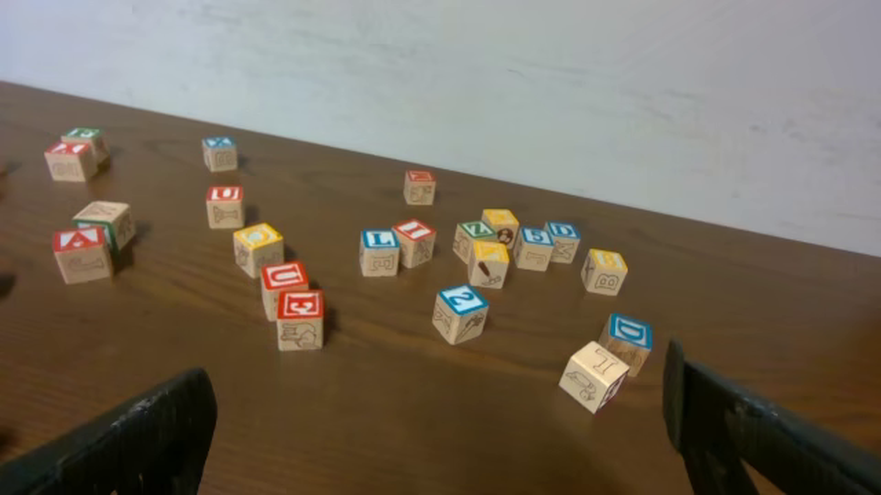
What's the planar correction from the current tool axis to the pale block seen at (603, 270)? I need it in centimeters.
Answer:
right 15.3, down 12.1
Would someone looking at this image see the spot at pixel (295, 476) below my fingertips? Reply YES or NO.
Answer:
YES
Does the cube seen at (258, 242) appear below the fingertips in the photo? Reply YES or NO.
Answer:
NO
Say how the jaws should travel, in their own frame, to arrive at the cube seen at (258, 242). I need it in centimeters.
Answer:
left 14.6, down 7.6, forward 25.6
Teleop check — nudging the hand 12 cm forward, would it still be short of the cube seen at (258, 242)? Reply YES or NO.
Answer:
YES
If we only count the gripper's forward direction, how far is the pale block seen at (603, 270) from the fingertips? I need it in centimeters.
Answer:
29.5
